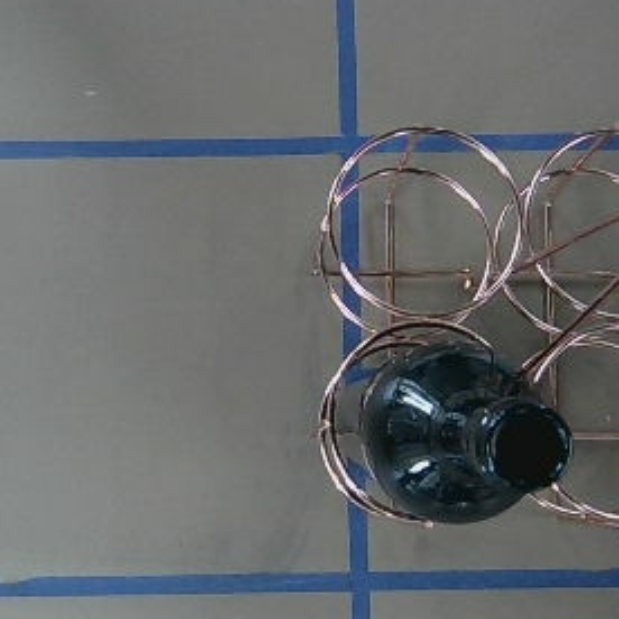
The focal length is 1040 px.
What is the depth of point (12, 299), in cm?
56.9
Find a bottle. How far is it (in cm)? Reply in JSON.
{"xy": [478, 407], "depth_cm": 33.2}
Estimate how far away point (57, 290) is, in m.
0.57
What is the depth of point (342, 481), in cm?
53.8
